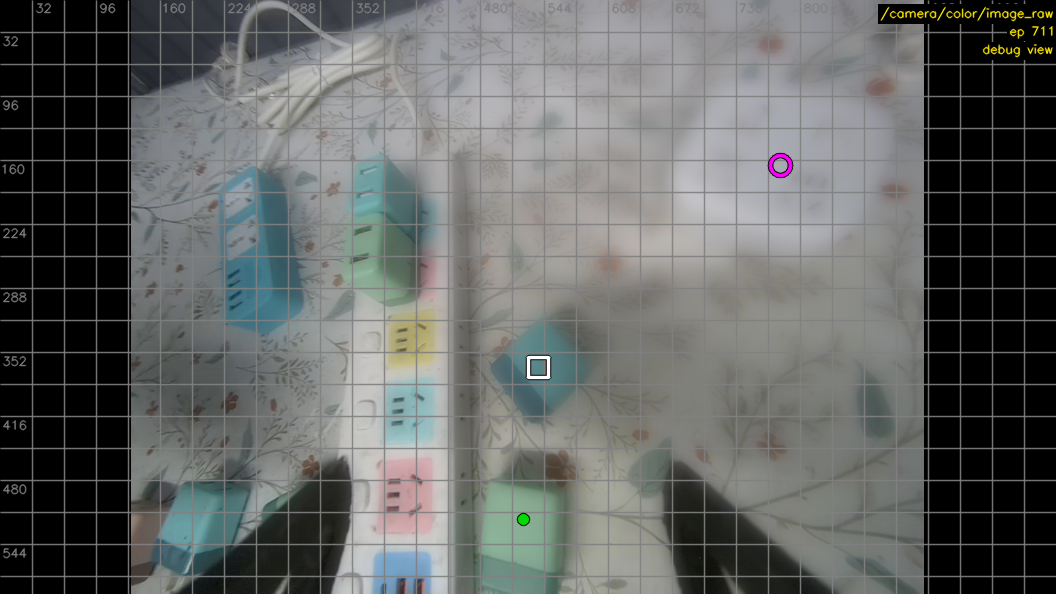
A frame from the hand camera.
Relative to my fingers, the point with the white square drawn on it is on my right.
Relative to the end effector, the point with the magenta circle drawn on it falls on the right.
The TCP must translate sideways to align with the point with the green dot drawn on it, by 10 mm right.
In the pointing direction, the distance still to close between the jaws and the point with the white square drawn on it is 91 mm.
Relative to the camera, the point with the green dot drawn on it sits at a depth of 168 mm.
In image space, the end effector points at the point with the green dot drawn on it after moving down.
